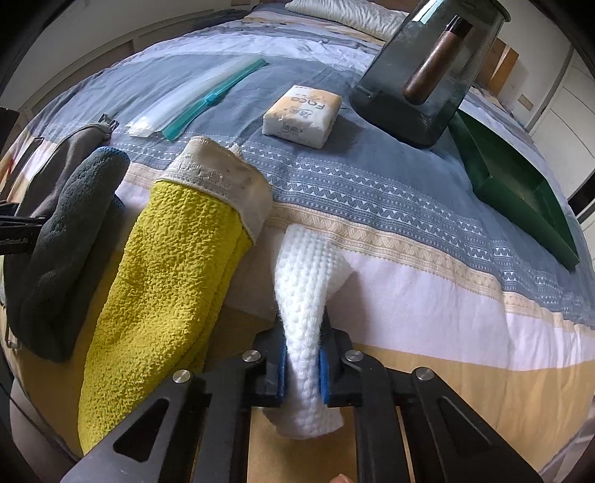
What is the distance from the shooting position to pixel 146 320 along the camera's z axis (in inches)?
3.19

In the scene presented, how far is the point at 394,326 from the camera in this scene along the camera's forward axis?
11.6cm

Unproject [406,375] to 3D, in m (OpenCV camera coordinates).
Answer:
(0.038, 0.043, 0.070)

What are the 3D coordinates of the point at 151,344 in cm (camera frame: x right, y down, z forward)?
(-6.1, 3.6, 7.5)

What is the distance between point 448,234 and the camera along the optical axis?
153 millimetres

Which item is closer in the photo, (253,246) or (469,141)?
(253,246)

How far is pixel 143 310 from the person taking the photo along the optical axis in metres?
0.08

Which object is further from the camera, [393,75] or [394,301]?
[393,75]

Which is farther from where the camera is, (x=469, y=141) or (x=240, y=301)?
(x=469, y=141)

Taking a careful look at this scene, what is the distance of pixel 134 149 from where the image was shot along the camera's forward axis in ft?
0.51

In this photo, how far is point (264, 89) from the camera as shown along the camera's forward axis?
0.723 ft

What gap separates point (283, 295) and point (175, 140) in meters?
0.17

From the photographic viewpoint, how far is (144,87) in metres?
0.22

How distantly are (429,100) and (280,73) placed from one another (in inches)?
8.02

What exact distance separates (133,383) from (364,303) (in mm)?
119

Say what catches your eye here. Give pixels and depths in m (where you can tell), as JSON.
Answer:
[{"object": "teal cloth", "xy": [71, 230]}, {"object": "teal slider", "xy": [211, 98], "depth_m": 0.197}, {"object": "white knitted cloth", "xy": [305, 290], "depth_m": 0.099}, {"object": "brown bottle", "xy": [428, 74], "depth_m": 0.121}, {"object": "yellow cloth", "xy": [167, 279], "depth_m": 0.086}, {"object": "tissue pack", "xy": [301, 115], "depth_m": 0.157}]

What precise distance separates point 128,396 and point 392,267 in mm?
151

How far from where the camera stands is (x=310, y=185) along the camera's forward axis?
0.15 metres
